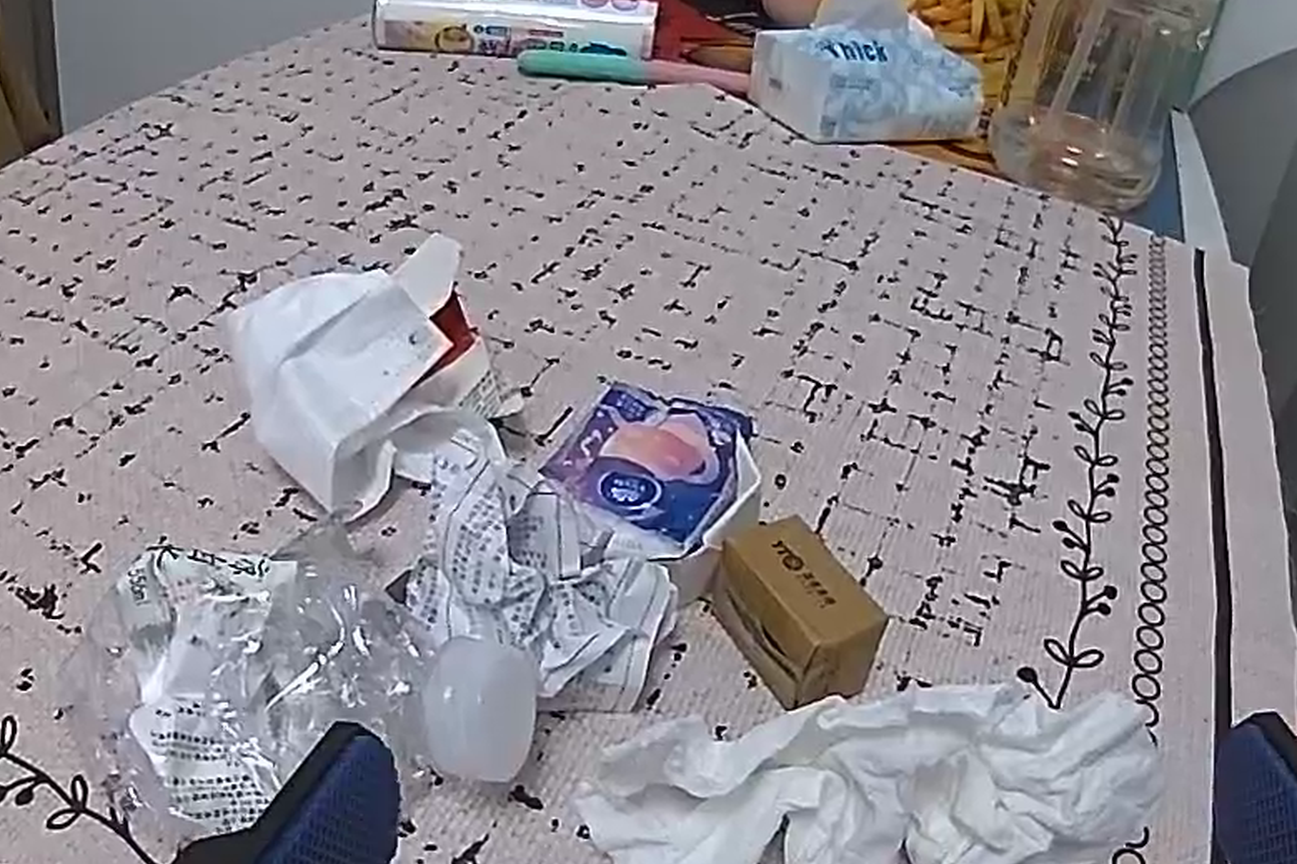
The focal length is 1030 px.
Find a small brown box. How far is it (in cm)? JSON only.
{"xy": [800, 620], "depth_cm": 26.6}
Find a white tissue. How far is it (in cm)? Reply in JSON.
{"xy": [993, 784], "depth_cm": 23.1}
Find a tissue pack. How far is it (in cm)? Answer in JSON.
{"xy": [836, 85], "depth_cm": 60.4}
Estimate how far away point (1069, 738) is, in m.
0.235
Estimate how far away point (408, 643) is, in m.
0.225
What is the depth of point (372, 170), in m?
0.494
